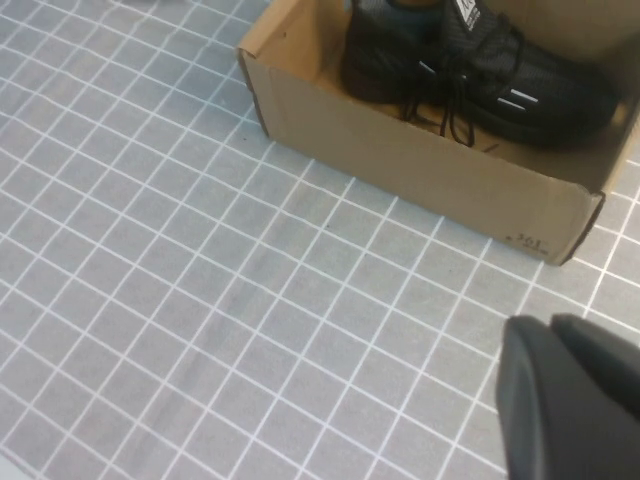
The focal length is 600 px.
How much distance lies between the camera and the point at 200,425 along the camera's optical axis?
0.514 meters

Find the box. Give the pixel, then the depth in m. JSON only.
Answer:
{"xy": [420, 176], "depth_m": 0.523}

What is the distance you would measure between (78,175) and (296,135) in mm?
242

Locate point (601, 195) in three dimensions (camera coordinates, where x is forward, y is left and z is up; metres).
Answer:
(0.423, -0.202, 0.036)

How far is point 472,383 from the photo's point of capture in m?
0.500

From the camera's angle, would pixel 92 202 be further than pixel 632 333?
Yes

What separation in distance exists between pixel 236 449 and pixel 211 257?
18.1 cm

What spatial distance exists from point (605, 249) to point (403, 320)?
7.44 inches

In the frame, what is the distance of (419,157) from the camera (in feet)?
1.630

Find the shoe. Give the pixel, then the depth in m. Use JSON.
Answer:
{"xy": [480, 71], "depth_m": 0.553}

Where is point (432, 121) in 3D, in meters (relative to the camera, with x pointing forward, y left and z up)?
(0.616, -0.123, 0.129)

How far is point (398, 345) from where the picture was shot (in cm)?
52.2

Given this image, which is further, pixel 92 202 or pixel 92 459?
pixel 92 202

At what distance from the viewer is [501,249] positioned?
1.798 ft

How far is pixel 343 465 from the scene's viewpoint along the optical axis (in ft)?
1.594

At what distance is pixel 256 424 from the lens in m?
0.508

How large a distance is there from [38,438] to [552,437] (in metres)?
0.546

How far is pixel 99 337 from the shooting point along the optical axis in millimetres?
562

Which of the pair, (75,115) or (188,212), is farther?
(75,115)
